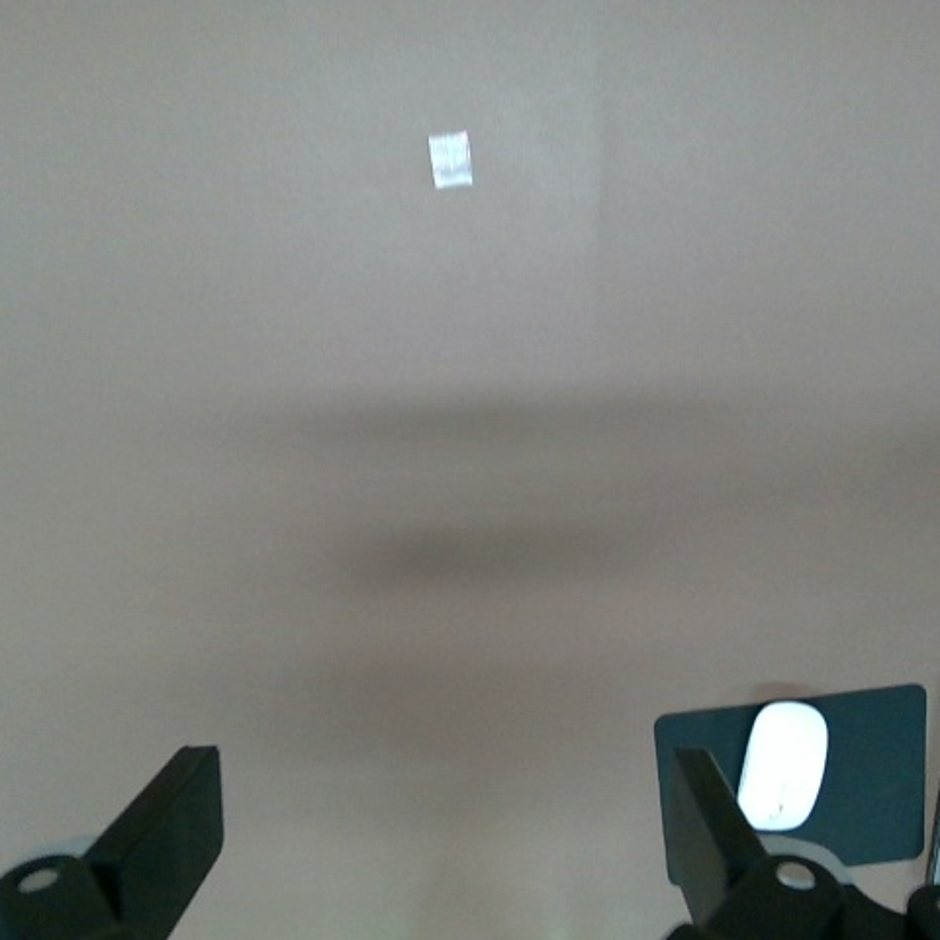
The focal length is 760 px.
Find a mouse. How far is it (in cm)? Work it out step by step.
Pixel: (786, 754)
Opposite edges: (744, 758), (822, 775)
Size in the image = sqrt((822 - 744)**2 + (775 - 758)**2) = 80 px
Actual size ~ 6.1 cm
Depth = focal length * actual size / size in the image = 760 * 6.1 / 80 = 58.0 cm
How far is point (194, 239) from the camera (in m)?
0.482
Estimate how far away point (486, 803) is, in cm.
60.1
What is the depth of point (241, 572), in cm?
54.6
